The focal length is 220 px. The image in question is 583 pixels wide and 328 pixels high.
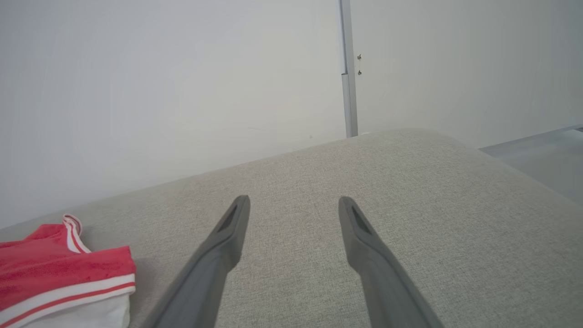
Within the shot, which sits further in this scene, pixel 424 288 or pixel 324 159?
pixel 324 159

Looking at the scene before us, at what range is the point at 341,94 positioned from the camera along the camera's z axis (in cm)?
59.6

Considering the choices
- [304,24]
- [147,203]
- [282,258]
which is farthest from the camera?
[304,24]

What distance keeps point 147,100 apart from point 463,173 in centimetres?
62.2

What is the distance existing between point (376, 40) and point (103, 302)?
0.694 metres

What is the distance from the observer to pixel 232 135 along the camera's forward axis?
592mm

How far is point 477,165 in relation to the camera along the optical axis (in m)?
0.298

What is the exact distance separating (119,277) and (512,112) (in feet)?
3.574

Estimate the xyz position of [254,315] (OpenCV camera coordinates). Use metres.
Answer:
(-0.029, 0.124, 0.183)

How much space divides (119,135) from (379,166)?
0.589 m

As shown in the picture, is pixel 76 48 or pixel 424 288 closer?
pixel 424 288

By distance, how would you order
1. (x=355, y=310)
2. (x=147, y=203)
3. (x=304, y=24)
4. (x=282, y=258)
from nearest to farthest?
(x=355, y=310)
(x=282, y=258)
(x=147, y=203)
(x=304, y=24)

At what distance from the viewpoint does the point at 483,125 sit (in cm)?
73.7

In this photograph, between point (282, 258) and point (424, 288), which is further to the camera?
point (282, 258)

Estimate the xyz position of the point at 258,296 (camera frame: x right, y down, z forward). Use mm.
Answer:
(-28, 115, 195)

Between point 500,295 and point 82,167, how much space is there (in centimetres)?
79.1

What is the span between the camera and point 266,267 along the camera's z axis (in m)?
0.217

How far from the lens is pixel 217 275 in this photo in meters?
0.073

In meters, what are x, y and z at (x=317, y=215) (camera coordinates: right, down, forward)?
(0.032, 0.061, 0.264)

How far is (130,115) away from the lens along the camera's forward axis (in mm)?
527

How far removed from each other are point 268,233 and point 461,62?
0.741 m

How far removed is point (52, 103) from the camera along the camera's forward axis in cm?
48.2

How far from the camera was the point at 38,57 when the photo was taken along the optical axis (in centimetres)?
43.9
